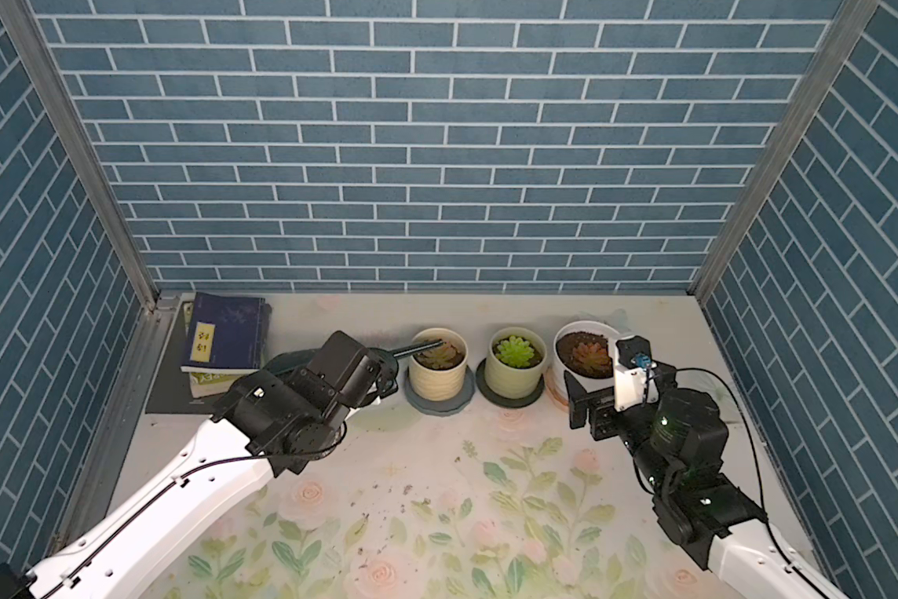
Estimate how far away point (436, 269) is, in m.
1.225
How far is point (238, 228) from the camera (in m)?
1.135
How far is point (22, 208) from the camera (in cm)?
85.7
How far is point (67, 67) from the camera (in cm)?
89.5
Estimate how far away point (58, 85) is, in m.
0.903
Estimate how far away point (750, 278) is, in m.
1.107
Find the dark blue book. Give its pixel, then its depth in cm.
(214, 315), 108.7 cm
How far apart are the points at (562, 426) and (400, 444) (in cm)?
29.5
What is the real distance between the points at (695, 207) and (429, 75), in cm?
58.3
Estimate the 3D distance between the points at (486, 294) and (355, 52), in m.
0.569
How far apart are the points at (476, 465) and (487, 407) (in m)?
0.119
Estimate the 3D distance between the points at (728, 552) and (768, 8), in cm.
77.8
